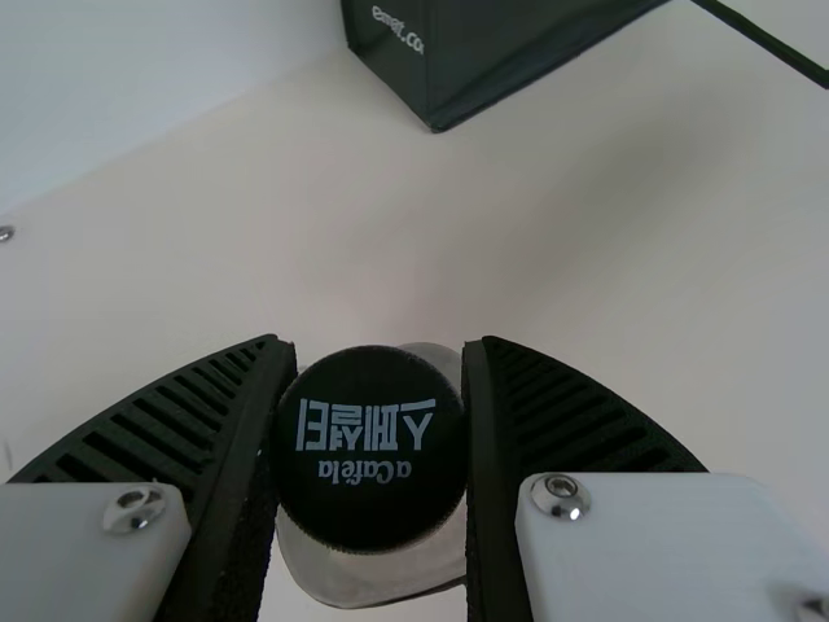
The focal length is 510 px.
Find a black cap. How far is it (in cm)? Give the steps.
Pixel: (369, 426)
Edge pixels: (369, 346), (369, 551)
Size in pixels = 551 − 346 = 205 px
True size ≈ 3.9 cm
Depth = focal length × true size / size in pixels = 510 × 3.9 / 205 = 9.7 cm
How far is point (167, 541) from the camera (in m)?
0.06
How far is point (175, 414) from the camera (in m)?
0.09
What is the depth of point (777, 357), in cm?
31.2
